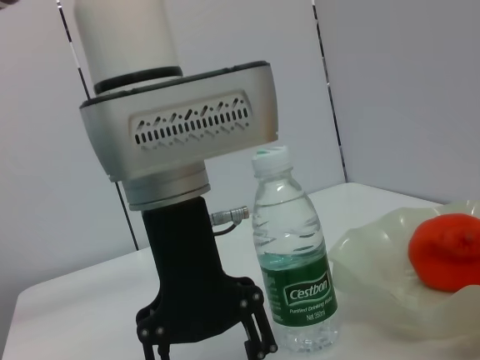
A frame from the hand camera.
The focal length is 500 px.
To grasp the bottle, what opening width is needed? No need to be exact.
=> 6 cm
What distance is the bottle from the camera at? No need to be exact.
=> 42 cm
Check the length of the bottle. No need to be exact.
=> 18 cm
How far back from the lens is the orange? No need to be exact.
=> 46 cm
